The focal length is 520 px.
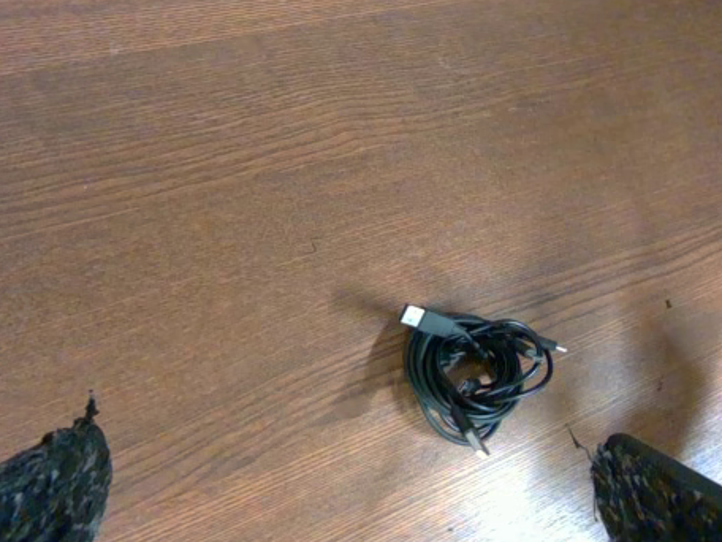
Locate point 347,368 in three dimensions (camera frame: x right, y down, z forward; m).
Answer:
(-0.009, 0.063, 0.331)

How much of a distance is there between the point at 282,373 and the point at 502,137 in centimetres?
24.9

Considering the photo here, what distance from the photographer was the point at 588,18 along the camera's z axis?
46.4 centimetres

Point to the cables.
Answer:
[471, 371]

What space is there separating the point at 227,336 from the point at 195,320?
0.02 metres

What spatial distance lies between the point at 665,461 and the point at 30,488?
9.5 centimetres

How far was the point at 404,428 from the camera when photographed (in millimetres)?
332

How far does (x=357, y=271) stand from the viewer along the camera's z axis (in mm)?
348

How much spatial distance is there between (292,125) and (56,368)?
211mm

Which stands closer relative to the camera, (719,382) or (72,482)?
(72,482)

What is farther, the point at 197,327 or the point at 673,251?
the point at 673,251

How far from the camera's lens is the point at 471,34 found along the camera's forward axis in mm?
422

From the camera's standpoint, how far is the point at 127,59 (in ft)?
1.11

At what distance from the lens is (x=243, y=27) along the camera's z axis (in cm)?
36.7

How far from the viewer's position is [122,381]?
11.59 inches

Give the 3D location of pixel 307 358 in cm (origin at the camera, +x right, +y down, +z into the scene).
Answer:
(-3.4, 5.6, 32.6)

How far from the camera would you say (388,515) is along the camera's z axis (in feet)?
1.04

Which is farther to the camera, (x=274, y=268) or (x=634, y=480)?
(x=274, y=268)
